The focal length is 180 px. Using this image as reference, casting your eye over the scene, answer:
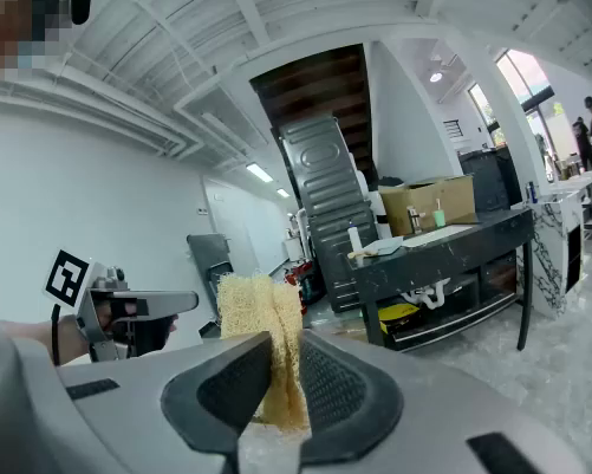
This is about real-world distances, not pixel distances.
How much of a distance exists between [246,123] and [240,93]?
0.685 meters

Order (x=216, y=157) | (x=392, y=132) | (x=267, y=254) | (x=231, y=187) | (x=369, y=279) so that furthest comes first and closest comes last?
(x=267, y=254), (x=231, y=187), (x=216, y=157), (x=392, y=132), (x=369, y=279)

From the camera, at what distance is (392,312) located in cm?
102.9

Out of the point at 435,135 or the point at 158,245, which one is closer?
the point at 435,135

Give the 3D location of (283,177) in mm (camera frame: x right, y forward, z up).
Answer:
(-307, 4214, 1440)

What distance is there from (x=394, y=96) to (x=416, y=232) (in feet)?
5.354

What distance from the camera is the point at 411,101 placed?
1.326m

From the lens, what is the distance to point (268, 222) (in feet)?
16.111

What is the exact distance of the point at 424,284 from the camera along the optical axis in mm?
629

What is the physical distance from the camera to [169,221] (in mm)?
1742

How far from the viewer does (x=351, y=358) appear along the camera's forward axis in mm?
69

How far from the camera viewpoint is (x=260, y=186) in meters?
4.384

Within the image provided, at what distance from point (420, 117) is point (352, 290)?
172.7 centimetres

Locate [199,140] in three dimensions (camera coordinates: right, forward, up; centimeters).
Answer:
(-121.7, 194.1, 125.1)

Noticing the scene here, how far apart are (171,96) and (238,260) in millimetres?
2483

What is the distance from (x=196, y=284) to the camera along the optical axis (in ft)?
5.917

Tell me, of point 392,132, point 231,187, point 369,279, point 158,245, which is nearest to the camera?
point 369,279

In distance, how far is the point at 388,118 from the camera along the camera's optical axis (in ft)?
6.183

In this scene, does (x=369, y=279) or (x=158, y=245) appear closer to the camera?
(x=369, y=279)

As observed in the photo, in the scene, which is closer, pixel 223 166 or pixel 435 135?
pixel 435 135

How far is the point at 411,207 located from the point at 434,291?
1.819 feet

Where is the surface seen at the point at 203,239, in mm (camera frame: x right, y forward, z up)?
(-1126, 2017, -23)

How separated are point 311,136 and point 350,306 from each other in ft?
4.905
